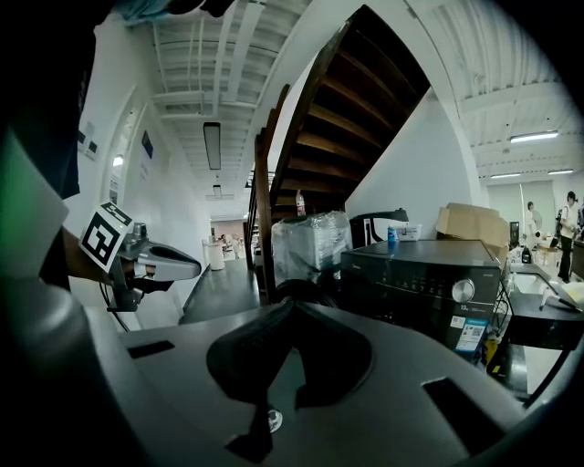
How far is point (393, 219) from me, looking through this camera (m)? Just the number.
Answer: 1.17
Find the distance between point (230, 298) and the camera. I need it in m. Just the number.
Answer: 1.91
How far off is point (276, 111) from whoever took this picture (m)? Just the number.
Answer: 1.16
From the camera's point of view, is point (326, 114) more than 1.6 metres away?
Answer: no
Report the depth value at point (419, 204). I need it in m. Just the number.
Answer: 1.23
